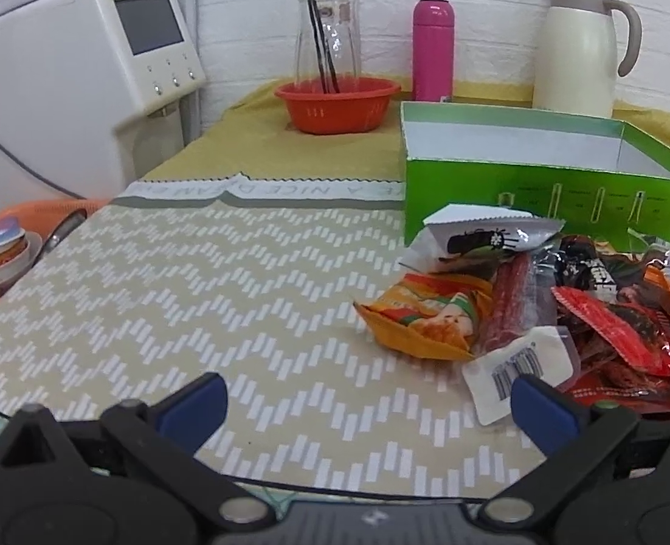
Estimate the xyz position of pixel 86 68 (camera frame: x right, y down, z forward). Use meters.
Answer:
(-0.360, -0.284, 0.527)

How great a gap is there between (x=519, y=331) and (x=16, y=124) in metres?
0.785

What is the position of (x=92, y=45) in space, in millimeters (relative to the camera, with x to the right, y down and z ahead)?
(-345, -309, 507)

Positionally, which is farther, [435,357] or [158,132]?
[158,132]

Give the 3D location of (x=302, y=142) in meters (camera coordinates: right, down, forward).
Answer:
(-0.044, -0.168, 0.572)

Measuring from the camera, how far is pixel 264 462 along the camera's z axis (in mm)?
183

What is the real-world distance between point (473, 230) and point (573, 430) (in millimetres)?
156

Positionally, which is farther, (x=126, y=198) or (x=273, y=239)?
(x=126, y=198)

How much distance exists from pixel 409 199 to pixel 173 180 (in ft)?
0.974

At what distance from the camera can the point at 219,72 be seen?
2.428 feet

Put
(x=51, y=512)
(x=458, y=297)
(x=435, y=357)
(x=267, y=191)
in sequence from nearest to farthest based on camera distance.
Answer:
(x=51, y=512), (x=435, y=357), (x=458, y=297), (x=267, y=191)

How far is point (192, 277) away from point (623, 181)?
320mm

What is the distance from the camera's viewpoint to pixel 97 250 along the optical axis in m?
0.354

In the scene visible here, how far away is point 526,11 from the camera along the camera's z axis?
595 millimetres

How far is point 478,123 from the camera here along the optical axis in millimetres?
468

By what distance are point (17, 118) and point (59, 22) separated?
186 mm

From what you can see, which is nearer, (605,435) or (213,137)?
(605,435)

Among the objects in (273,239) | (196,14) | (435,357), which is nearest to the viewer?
(435,357)

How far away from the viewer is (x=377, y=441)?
7.46 inches

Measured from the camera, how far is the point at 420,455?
182 millimetres

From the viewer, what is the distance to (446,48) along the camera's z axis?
0.587m

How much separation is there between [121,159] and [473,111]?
496 millimetres

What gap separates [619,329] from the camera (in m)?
0.173
